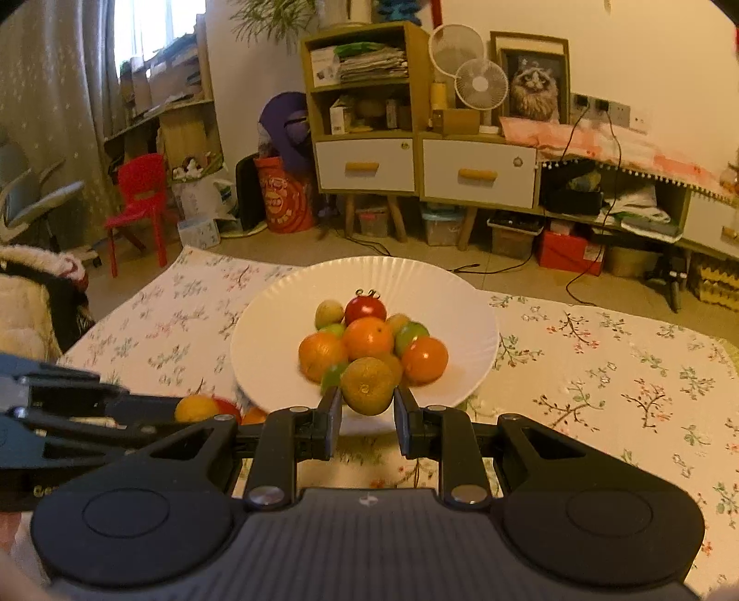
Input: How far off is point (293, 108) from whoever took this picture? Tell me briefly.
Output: It's roughly 113.5 cm from the lens.
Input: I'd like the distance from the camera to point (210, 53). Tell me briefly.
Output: It's about 125.9 cm away.
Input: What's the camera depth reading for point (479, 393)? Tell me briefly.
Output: Roughly 24.5 cm.
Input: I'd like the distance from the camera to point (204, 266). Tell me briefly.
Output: 47.2 cm, roughly.
